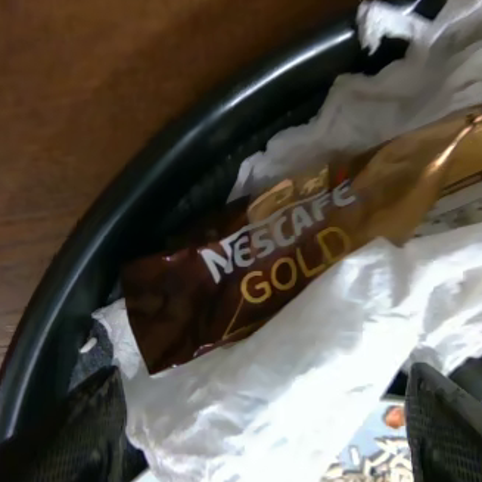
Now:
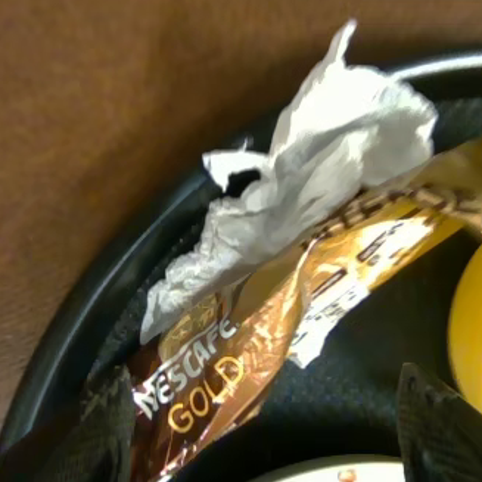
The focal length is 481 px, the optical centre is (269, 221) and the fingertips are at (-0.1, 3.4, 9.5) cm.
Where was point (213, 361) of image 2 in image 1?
[316, 230]
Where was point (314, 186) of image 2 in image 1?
[476, 67]
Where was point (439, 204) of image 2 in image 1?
out of view
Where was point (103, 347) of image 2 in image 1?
[172, 213]
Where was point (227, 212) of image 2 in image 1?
[357, 89]
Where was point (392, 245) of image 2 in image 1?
out of view
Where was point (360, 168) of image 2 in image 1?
out of view
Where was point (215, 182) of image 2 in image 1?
[365, 39]
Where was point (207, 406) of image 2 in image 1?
[293, 279]
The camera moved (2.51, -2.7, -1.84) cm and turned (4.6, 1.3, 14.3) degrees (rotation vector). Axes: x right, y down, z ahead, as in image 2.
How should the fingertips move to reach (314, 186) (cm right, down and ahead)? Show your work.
Same point in image 1: (476, 67)
Lens distortion: small
Without the rotation = (476, 67) rotated by (-4.6, -1.3, -14.3) degrees = (420, 66)
Disparity in y = 66 − 186 = -120 px
Pixels from centre = 66 − 221 = -155 px
Depth = (focal length × move down − pixels from centre × move ahead) ÷ disparity = (481 × (-2.7) − (-155) × (-1.84)) ÷ (-120) = (-1298.7 − 285.2) ÷ (-120) = -1583.9 ÷ (-120) = 13.2 cm
Right of the camera = (x − centre x) × depth ÷ focal length = (314 − 269) × 13.2 ÷ 481 = 1.2 cm
Down from the camera = (y − centre y) × depth ÷ focal length = (186 − 221) × 13.2 ÷ 481 = -1.0 cm
Offset = (right, down, depth) − fingertips = (1.2, -1.0, 13.2) − (-0.1, 3.4, 9.5) = (1.3, -4.4, 3.7) cm
If I closed now, would that point be between the fingertips? no
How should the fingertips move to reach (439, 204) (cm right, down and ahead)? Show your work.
Same point in image 1: out of view, so can't triangulate
Depth by eye ≈ 11.5 cm
Right of the camera = (x − centre x) × depth ÷ focal length = (439 − 269) × 11.5 ÷ 481 = 4.1 cm
Down from the camera = (y − centre y) × depth ÷ focal length = (204 − 221) × 11.5 ÷ 481 = -0.4 cm
Offset = (right, down, depth) − fingertips = (4.1, -0.4, 11.5) − (-0.1, 3.4, 9.5) = (4.2, -3.8, 2.0) cm
If I closed now, would that point be between the fingertips? no
